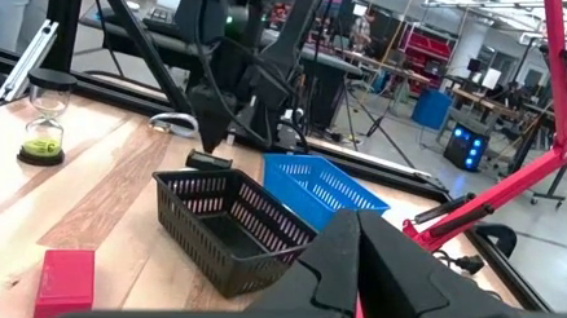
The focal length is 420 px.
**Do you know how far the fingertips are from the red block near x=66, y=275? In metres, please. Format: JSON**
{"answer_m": 0.286}

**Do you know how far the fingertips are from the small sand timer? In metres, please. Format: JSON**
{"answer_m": 0.449}

